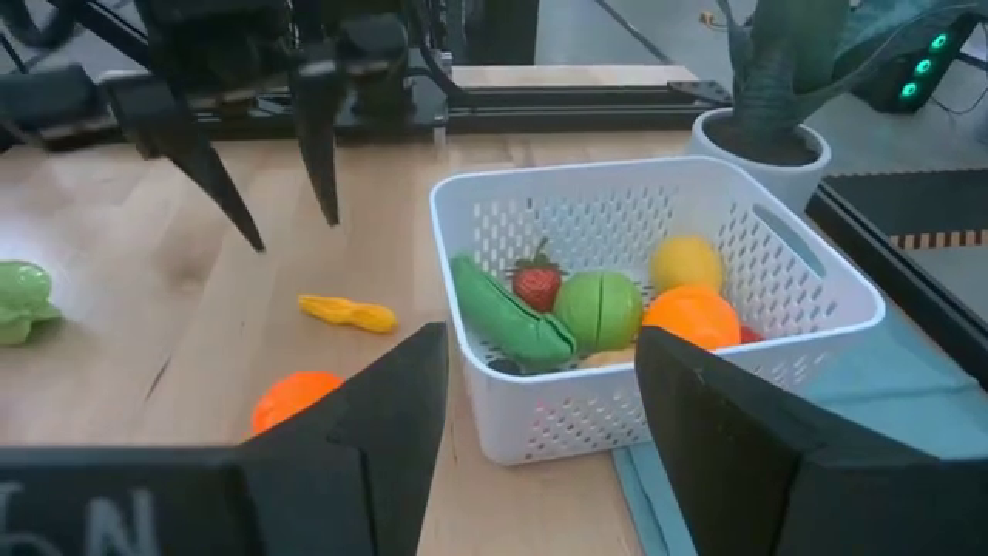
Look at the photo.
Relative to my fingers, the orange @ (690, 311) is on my right.
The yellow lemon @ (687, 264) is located 23 cm from the end effector's fingertips.
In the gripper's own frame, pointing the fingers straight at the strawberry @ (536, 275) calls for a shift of 2 cm right and 5 cm down.
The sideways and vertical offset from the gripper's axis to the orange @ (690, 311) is 10 cm right and 6 cm down.
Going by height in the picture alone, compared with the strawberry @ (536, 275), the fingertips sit lower.
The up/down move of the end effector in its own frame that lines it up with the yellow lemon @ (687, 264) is 5 cm down.
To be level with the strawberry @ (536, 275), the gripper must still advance 19 cm.
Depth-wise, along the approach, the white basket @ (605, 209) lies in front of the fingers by 22 cm.
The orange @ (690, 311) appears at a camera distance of 27 cm.
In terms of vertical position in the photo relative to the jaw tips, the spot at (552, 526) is further down.
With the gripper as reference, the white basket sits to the right.
